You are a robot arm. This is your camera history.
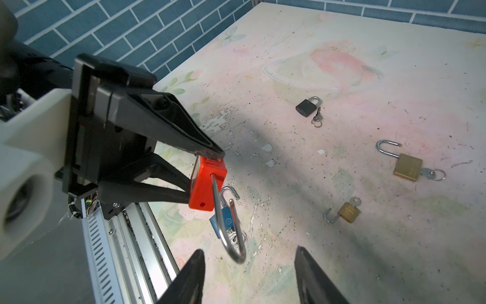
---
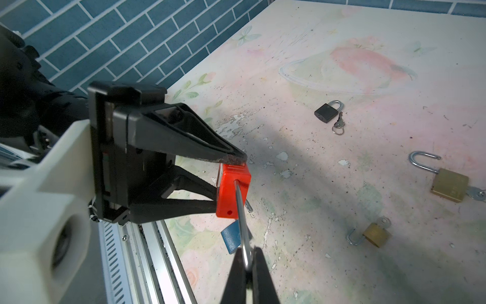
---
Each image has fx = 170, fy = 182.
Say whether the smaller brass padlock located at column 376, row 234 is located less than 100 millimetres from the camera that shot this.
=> no
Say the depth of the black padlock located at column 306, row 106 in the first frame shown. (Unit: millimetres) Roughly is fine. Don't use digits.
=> three hundred fifty-eight millimetres
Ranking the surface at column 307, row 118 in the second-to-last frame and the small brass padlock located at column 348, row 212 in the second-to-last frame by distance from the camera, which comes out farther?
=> the surface at column 307, row 118 in the second-to-last frame
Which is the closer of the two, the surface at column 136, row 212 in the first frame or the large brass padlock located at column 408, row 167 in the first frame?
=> the large brass padlock located at column 408, row 167 in the first frame
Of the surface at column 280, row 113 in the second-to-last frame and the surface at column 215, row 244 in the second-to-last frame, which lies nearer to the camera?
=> the surface at column 215, row 244 in the second-to-last frame
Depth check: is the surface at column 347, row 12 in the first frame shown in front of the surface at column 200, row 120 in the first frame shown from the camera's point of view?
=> no
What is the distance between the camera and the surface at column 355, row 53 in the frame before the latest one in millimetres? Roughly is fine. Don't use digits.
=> four hundred thirteen millimetres
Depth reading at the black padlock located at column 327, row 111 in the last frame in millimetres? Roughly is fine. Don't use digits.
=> three hundred twenty-seven millimetres
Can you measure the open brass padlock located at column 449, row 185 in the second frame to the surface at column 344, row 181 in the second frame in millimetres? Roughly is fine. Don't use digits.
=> one hundred eighteen millimetres
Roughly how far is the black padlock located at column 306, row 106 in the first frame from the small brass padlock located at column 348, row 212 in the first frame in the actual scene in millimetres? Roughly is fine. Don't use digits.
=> two hundred seven millimetres
